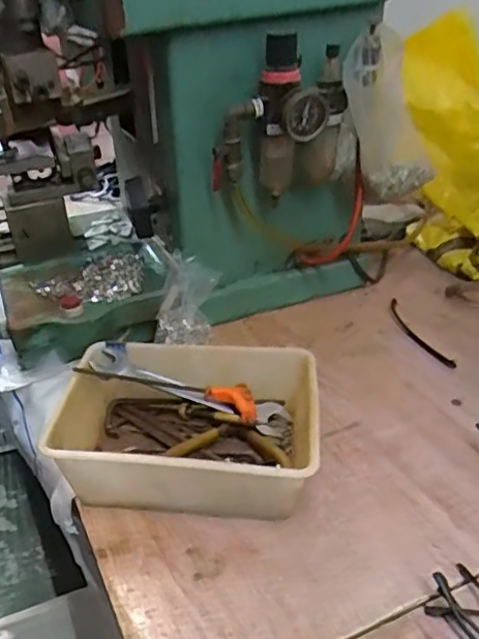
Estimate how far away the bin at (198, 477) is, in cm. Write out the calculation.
Edge pixels: (42, 437), (320, 448)
True span ≈ 23.3 cm
Apparent span = √((320 - 42)² + (448 - 437)²) = 278 px
Focal length ≈ 610 px
Depth = focal length · true span / apparent span = 610 · 23.3 / 278 = 51.1 cm
